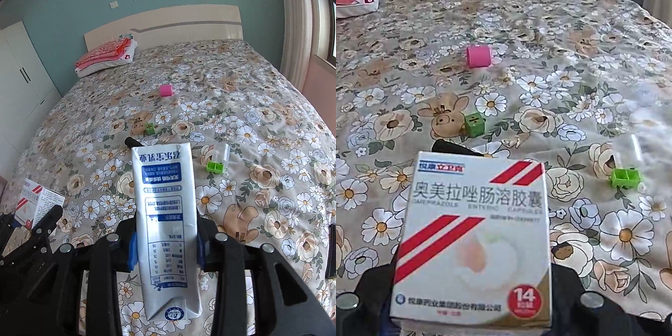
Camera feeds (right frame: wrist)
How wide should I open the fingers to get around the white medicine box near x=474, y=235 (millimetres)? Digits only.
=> 43
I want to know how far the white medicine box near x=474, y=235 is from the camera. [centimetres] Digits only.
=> 9
